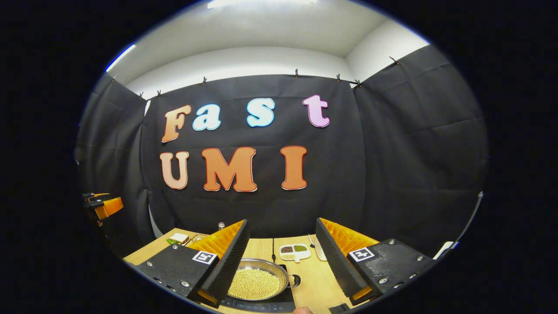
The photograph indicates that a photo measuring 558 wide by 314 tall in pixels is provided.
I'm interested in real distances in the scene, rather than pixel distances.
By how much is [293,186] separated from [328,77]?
1258 mm

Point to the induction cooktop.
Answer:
(261,305)

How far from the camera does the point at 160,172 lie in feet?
2.580

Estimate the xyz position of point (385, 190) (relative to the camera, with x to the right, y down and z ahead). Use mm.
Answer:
(725, 236, 739)

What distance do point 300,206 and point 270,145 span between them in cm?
51.9

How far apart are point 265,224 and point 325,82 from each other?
55.15 inches

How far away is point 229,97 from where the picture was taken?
0.916 meters

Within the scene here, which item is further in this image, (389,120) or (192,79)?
(192,79)

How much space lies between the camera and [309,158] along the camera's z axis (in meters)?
0.938

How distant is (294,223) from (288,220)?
0.050m

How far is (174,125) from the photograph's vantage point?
83.4cm

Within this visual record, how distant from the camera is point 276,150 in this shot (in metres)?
0.923

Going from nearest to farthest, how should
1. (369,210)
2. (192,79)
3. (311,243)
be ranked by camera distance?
(311,243) < (369,210) < (192,79)

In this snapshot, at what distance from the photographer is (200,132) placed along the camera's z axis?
86.4cm

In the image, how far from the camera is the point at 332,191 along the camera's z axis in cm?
92.8

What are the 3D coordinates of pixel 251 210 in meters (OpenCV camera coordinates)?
(-0.196, 0.388, 0.882)

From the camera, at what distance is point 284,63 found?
112.6 cm

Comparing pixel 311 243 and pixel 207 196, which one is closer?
pixel 311 243
